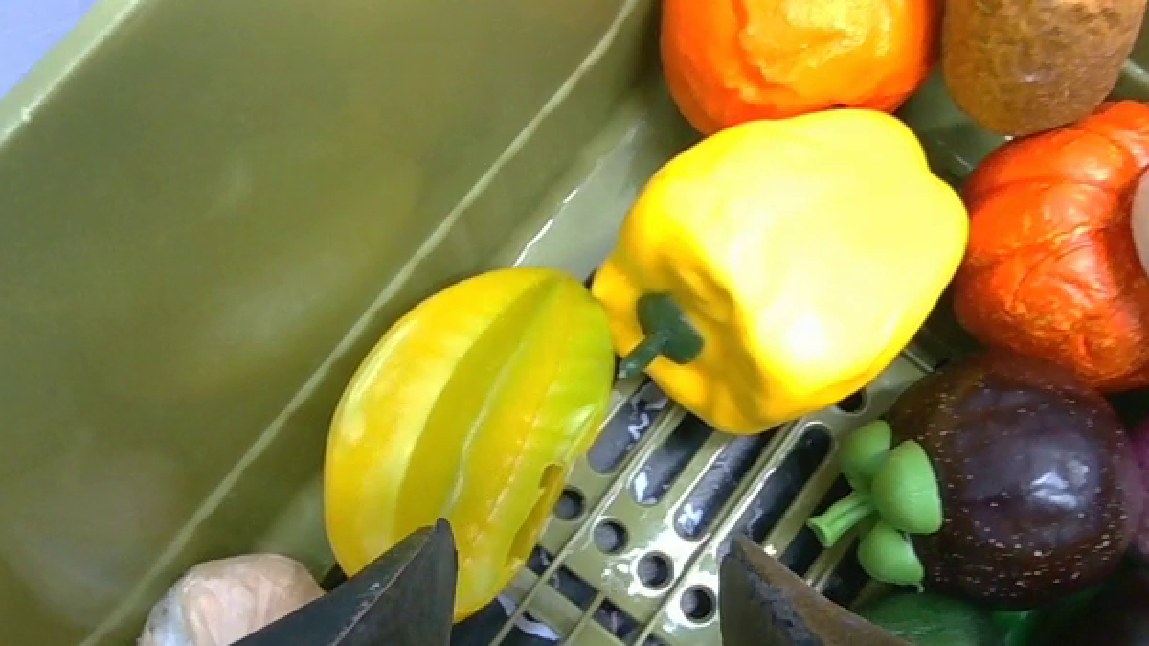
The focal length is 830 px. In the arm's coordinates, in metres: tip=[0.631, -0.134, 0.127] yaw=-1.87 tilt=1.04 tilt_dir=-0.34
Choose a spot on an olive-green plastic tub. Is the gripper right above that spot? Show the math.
Olive-green plastic tub: at (284, 148)
Spot straight below the gripper: (567, 566)
Gap right in the picture ~ -0.052 m
Gap up in the picture ~ 0.066 m
Picture right, in the arm's axes = (cos(yaw), sin(yaw)) = (cos(-1.87), sin(-1.87)) = (-0.295, -0.956)
Picture up, in the arm's axes = (-sin(yaw), cos(yaw)) = (0.956, -0.295)
Move = gap right * picture right + gap up * picture up = -0.052 * (-0.295, -0.956) + 0.066 * (0.956, -0.295) = (0.078, 0.030) m
Goal = tip + move = (0.631, -0.134) + (0.078, 0.030) = (0.709, -0.104) m
Length of the move = sqrt(0.078**2 + 0.030**2) = 0.084 m
Lined up (within 0.02 m)? 0.084 >= 0.02, so no
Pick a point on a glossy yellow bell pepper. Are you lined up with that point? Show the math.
Glossy yellow bell pepper: at (768, 282)
Spot straight below the gripper: (567, 566)
Gap right in the picture ~ 0.041 m
Gap up in the picture ~ 0.060 m
Picture right, in the arm's axes = (cos(yaw), sin(yaw)) = (cos(-1.87), sin(-1.87)) = (-0.295, -0.956)
Picture up, in the arm's axes = (-sin(yaw), cos(yaw)) = (0.956, -0.295)
Move = gap right * picture right + gap up * picture up = 0.041 * (-0.295, -0.956) + 0.060 * (0.956, -0.295) = (0.045, -0.057) m
Goal = tip + move = (0.631, -0.134) + (0.045, -0.057) = (0.676, -0.191) m
Length of the move = sqrt(0.045**2 + (-0.057)**2) = 0.073 m
Lined up (within 0.02 m)? 0.073 >= 0.02, so no
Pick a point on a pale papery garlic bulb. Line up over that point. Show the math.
Pale papery garlic bulb: at (240, 593)
Spot straight below the gripper: (567, 566)
Gap right in the picture ~ -0.079 m
Gap up in the picture ~ -0.008 m
Picture right, in the arm's axes = (cos(yaw), sin(yaw)) = (cos(-1.87), sin(-1.87)) = (-0.295, -0.956)
Picture up, in the arm's axes = (-sin(yaw), cos(yaw)) = (0.956, -0.295)
Move = gap right * picture right + gap up * picture up = -0.079 * (-0.295, -0.956) + (-0.008) * (0.956, -0.295) = (0.016, 0.078) m
Goal = tip + move = (0.631, -0.134) + (0.016, 0.078) = (0.647, -0.056) m
Length of the move = sqrt(0.016**2 + 0.078**2) = 0.080 m
Lined up before moving (within 0.02 m)? 0.080 >= 0.02, so no
